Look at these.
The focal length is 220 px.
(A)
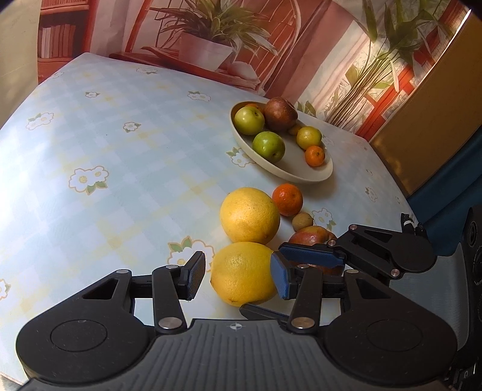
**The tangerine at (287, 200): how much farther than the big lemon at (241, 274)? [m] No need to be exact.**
0.10 m

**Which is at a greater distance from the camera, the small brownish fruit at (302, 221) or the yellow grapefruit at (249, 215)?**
The small brownish fruit

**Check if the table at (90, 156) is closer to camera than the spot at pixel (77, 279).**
No

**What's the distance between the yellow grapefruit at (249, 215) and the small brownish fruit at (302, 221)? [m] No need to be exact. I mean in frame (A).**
0.09 m

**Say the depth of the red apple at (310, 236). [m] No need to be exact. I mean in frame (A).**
0.21 m

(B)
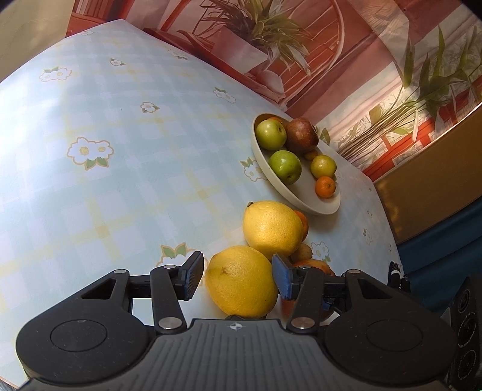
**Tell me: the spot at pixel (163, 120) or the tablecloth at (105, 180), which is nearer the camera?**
The tablecloth at (105, 180)

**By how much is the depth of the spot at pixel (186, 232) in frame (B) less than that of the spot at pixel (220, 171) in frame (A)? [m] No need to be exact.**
0.08 m

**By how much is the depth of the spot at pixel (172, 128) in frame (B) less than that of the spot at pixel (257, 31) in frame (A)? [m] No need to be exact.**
0.20 m

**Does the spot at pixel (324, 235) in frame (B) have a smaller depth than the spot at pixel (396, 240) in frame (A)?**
No

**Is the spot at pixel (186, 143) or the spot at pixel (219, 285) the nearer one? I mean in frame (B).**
The spot at pixel (219, 285)

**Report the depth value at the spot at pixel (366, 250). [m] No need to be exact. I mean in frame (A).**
0.16 m

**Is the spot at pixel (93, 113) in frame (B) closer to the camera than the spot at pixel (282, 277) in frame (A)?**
No

